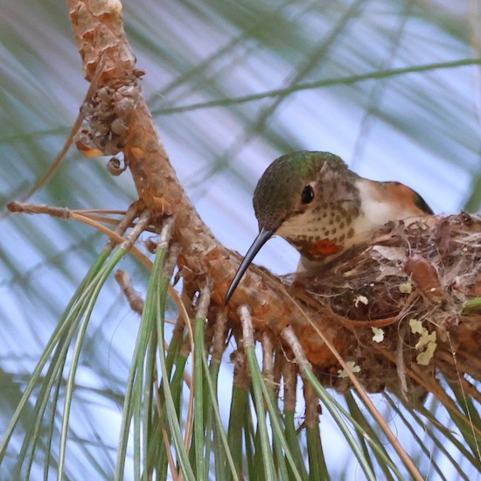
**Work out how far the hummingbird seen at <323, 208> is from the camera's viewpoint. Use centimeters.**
29.4 centimeters

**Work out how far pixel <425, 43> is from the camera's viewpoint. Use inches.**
11.8 inches

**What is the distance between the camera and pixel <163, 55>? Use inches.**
10.5 inches

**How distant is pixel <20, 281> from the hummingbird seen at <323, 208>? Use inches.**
2.6 inches

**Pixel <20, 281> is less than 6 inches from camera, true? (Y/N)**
N

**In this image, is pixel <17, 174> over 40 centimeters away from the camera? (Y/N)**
N

